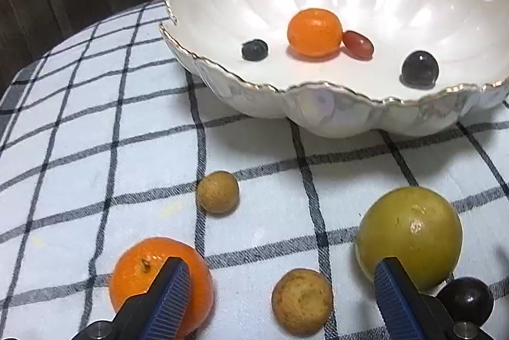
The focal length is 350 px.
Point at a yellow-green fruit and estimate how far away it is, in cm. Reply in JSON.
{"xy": [408, 233], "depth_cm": 12.6}
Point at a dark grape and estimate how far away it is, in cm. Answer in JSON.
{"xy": [464, 297], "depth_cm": 12.1}
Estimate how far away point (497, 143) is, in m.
0.21
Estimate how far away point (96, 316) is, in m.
0.14
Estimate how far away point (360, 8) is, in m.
0.33
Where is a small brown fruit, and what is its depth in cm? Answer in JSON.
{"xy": [302, 300], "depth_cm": 12.9}
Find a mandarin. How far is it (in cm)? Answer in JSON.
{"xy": [314, 32], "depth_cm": 25.1}
